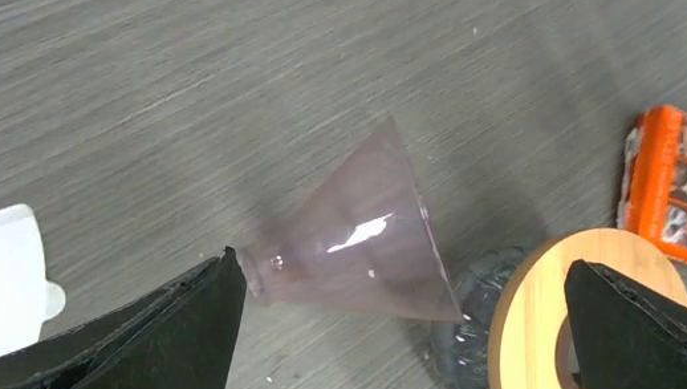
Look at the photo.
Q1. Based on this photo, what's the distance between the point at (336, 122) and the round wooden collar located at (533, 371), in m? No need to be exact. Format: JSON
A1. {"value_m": 0.18}

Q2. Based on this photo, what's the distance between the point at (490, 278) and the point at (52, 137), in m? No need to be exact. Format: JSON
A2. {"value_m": 0.24}

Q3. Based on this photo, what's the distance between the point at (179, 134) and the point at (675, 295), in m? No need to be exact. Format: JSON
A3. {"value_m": 0.27}

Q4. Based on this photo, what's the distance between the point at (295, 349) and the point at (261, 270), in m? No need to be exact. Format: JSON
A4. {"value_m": 0.05}

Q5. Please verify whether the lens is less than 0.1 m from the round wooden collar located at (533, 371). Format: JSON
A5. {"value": false}

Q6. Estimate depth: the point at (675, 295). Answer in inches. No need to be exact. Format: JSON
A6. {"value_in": 11}

